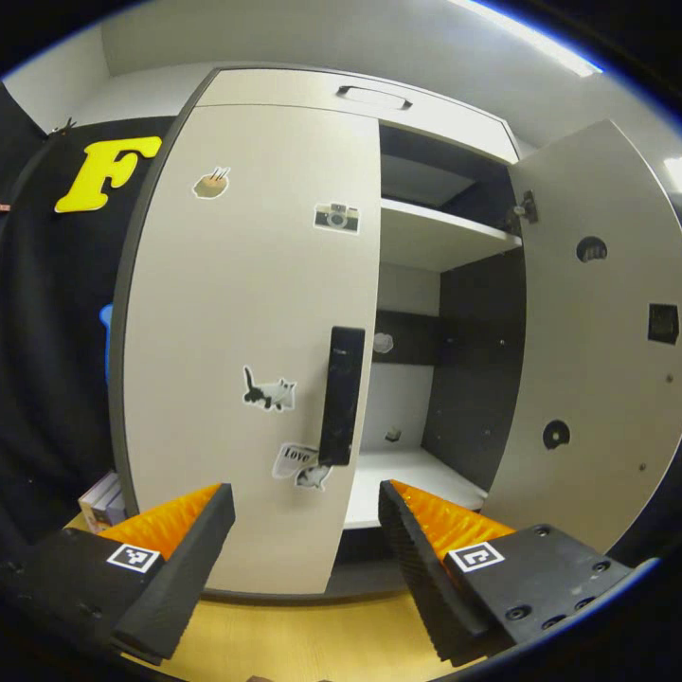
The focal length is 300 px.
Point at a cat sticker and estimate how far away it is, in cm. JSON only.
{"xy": [271, 396], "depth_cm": 28.9}
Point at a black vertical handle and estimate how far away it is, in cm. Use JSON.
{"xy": [347, 349], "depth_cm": 25.6}
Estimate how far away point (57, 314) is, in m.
0.595
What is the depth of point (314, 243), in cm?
28.8
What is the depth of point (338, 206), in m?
0.290
